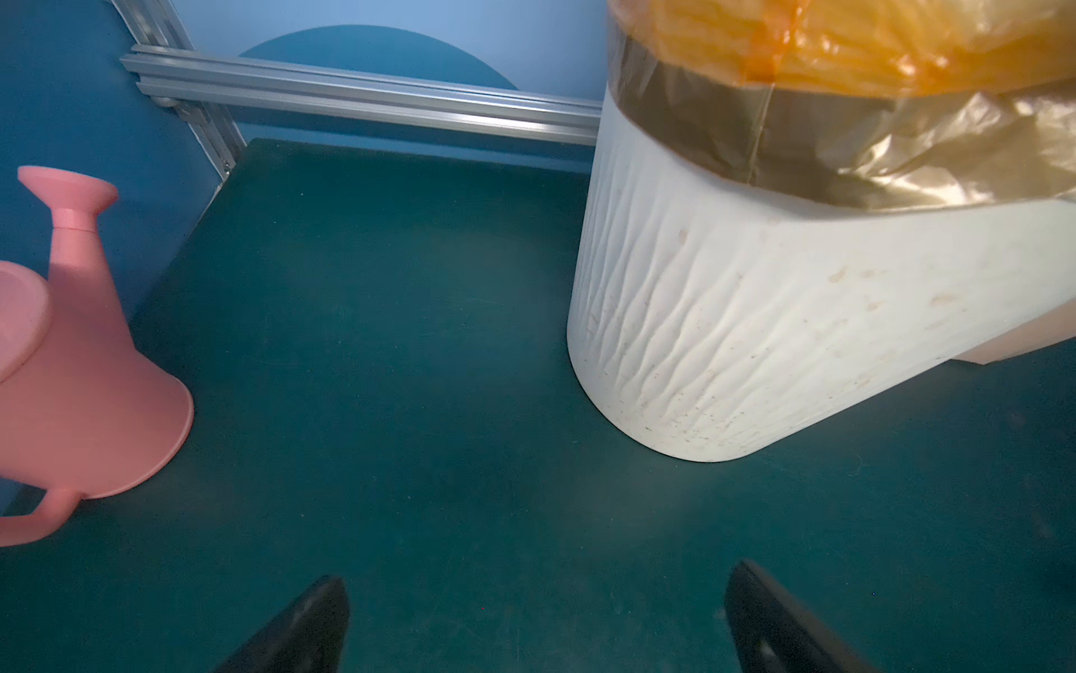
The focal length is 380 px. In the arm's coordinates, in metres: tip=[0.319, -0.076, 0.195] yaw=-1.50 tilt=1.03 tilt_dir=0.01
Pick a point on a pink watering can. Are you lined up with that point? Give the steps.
Pink watering can: at (95, 414)
Where the gripper would land if lowered straight down: (497, 613)
Gap right in the picture ≈ -0.242 m
Gap up in the picture ≈ 0.094 m
Picture right, in the arm's axes = (cos(yaw), sin(yaw)) = (cos(-1.50), sin(-1.50)) = (0.071, -0.997)
Picture up, in the arm's axes = (-sin(yaw), cos(yaw)) = (0.997, 0.071)
Move = gap right × picture right + gap up × picture up = -0.242 × (0.071, -0.997) + 0.094 × (0.997, 0.071) = (0.077, 0.248) m
Target = tip + move = (0.319, -0.076) + (0.077, 0.248) = (0.396, 0.172) m
Distance to move = √(0.077² + 0.248²) = 0.260 m
Lined up (within 0.02 m)? 0.260 ≥ 0.02, so no
